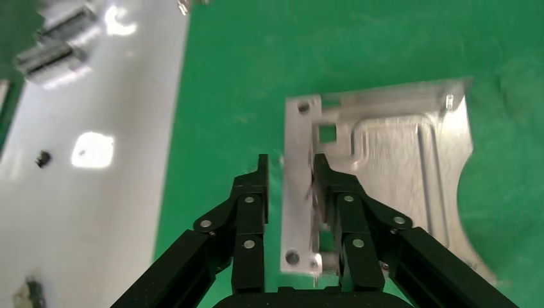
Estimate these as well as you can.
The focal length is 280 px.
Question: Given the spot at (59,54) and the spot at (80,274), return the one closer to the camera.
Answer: the spot at (80,274)

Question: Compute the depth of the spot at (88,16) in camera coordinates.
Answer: 0.480 m

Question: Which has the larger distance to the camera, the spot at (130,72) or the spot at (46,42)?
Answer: the spot at (46,42)

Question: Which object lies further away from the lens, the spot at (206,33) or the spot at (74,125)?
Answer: the spot at (74,125)

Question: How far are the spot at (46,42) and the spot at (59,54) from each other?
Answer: 0.064 m

